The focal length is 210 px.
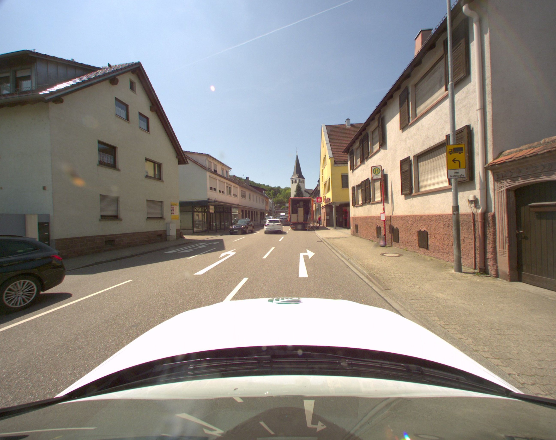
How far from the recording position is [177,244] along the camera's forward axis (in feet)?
46.3

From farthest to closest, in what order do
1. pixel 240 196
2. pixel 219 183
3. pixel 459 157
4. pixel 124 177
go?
1. pixel 240 196
2. pixel 219 183
3. pixel 124 177
4. pixel 459 157

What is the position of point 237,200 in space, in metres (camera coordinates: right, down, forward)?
(-6.82, -2.76, 31.93)

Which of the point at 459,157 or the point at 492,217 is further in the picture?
the point at 459,157

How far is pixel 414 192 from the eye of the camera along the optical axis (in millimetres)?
7711

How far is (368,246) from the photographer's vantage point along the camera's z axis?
9689mm

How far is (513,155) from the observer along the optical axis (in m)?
4.17

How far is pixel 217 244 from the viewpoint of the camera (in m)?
13.7

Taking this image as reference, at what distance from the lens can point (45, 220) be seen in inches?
355

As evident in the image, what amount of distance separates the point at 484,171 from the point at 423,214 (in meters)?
2.45

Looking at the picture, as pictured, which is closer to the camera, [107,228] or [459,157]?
[459,157]

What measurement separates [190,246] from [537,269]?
1416 cm

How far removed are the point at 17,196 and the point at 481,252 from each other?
56.9 ft

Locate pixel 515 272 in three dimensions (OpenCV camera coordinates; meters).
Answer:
(5.00, 1.13, 4.45)

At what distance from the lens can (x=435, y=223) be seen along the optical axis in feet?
21.4

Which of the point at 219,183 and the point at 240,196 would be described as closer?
the point at 219,183

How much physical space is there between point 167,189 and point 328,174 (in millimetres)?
17361

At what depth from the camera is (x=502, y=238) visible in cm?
454

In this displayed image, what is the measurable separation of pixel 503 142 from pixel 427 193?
243 centimetres

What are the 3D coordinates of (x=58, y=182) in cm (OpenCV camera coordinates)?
(-1009, -160, 938)

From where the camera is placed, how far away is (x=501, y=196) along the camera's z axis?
179 inches

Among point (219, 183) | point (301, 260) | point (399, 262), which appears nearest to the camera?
point (399, 262)

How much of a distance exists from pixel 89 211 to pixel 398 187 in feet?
49.0
